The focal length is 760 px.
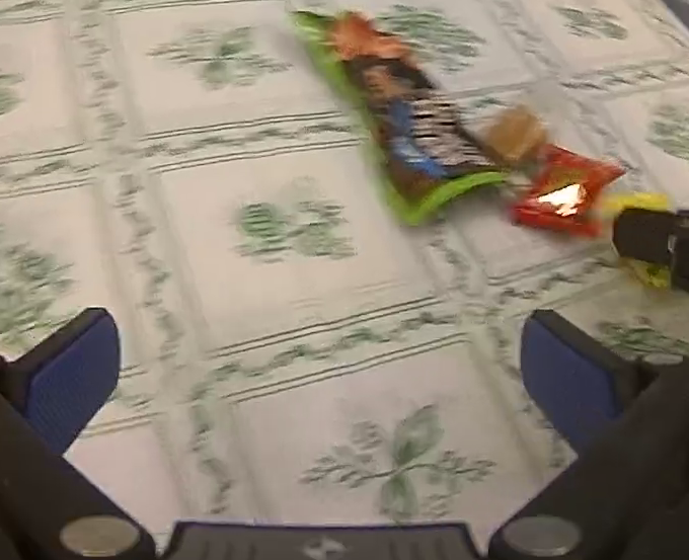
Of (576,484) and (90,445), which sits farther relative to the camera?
(90,445)

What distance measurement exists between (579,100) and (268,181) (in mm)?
158

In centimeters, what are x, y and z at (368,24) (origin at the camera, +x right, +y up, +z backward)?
(1.0, 10.6, -30.3)

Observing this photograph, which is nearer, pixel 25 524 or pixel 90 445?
pixel 25 524

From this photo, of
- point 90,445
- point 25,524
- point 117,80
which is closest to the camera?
point 25,524

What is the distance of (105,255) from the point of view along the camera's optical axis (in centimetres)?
23.4

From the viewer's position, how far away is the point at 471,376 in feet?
0.786

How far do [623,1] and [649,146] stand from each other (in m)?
0.119

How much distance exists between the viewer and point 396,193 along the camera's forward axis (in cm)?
27.0

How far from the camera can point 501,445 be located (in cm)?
22.8

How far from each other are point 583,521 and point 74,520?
0.156ft

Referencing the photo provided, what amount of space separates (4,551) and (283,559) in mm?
25

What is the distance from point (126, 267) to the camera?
23.3cm

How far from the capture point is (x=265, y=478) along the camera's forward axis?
0.680 feet

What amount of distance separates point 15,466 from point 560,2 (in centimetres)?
37.4

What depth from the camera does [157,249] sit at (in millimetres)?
239

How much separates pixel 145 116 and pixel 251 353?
10.2 cm

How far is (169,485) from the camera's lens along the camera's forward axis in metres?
0.200

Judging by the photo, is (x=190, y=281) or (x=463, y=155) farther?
(x=463, y=155)

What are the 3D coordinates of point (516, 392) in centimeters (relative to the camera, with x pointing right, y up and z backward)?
(5.5, -3.7, -23.9)

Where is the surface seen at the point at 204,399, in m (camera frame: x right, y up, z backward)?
(-0.040, -0.035, -0.216)

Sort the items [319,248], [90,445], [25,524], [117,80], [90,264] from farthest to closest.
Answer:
[117,80] > [319,248] > [90,264] > [90,445] > [25,524]

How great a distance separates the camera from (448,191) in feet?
0.844
